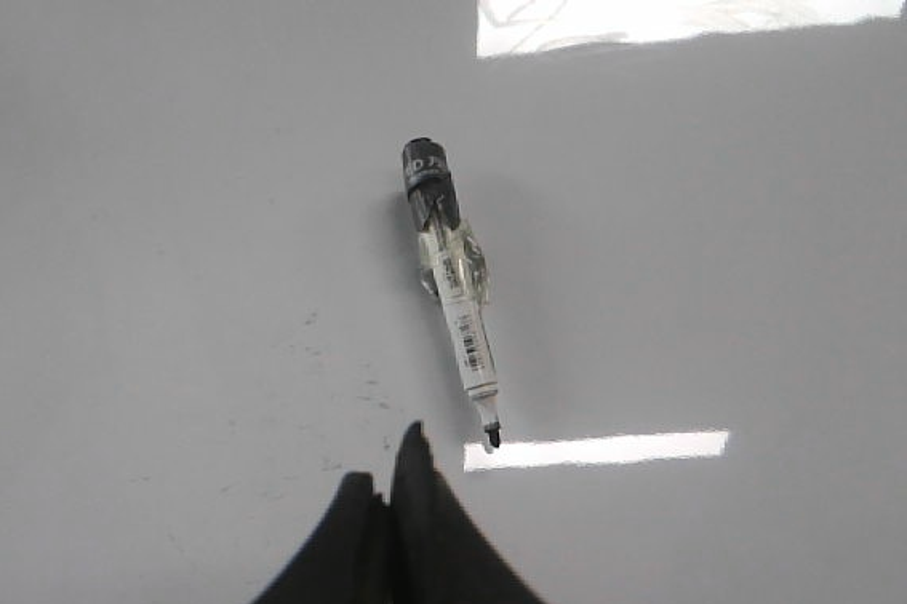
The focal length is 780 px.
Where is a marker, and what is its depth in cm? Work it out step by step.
Pixel: (453, 267)
Edge pixels: (431, 141), (478, 415)
Apparent span = sqrt((478 - 431)**2 + (415 - 141)**2) = 278 px
True span ~ 11.5 cm
Distance from the camera = focal length * true span / apparent span = 780 * 11.5 / 278 = 32.3 cm
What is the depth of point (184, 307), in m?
0.355
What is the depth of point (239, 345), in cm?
35.1
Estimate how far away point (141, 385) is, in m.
0.348
